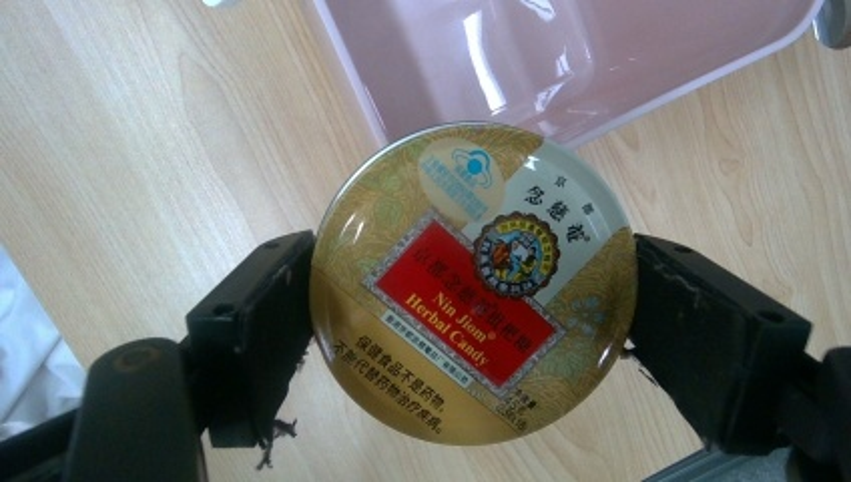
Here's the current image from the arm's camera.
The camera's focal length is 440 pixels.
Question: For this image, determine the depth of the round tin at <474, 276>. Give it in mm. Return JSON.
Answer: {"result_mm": 84}

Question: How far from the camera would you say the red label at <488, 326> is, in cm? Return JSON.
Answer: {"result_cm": 8.6}

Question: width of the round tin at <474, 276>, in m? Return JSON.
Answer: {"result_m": 0.064}

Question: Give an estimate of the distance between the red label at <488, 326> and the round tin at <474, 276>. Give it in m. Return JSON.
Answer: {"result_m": 0.011}

